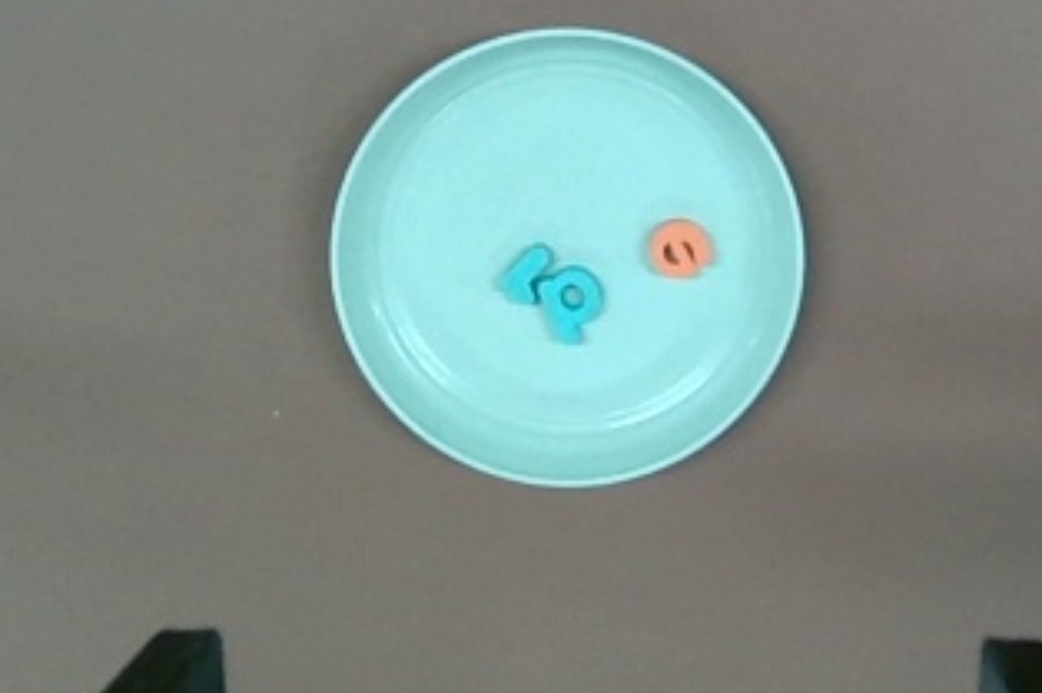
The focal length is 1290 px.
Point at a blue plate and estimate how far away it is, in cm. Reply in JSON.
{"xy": [569, 144], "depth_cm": 54.8}
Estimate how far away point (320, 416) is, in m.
0.574
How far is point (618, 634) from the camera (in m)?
0.599
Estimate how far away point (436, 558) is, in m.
0.589
